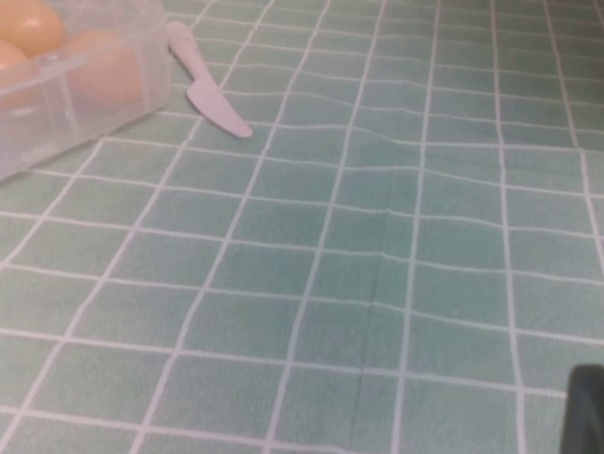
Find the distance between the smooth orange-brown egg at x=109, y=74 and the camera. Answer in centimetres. about 39.8 cm
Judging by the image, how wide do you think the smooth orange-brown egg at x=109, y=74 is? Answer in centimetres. about 4.3 cm
